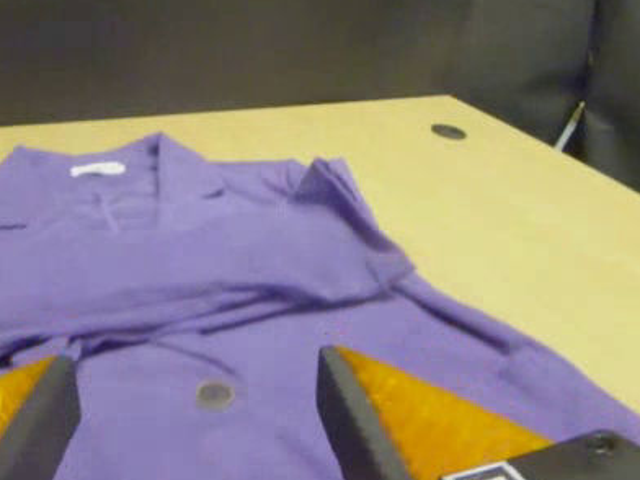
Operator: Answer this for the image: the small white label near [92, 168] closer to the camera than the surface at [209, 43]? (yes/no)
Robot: yes
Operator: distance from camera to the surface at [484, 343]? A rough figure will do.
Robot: 37 centimeters, roughly.
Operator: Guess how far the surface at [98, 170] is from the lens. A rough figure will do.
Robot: It's roughly 50 centimeters from the lens.
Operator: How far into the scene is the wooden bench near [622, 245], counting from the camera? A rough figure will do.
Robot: 51 centimeters or so.
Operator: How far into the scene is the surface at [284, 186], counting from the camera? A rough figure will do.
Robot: I'd estimate 54 centimeters.
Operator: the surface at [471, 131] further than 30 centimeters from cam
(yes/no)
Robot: yes
